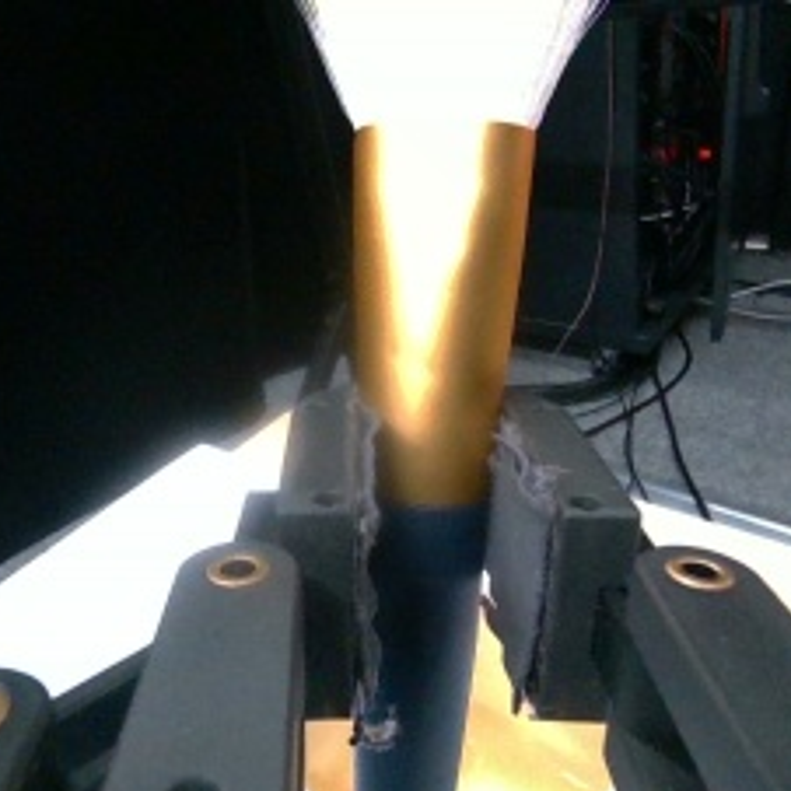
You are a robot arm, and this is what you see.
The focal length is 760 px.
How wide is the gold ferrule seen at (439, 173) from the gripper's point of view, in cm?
1.9 centimetres

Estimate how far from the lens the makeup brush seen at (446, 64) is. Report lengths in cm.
8.1 centimetres

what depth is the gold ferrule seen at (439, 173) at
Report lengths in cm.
8.4 centimetres

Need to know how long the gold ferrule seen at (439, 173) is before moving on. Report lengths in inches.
1.7 inches

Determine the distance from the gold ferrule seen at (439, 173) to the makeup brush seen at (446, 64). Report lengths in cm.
1.1 centimetres

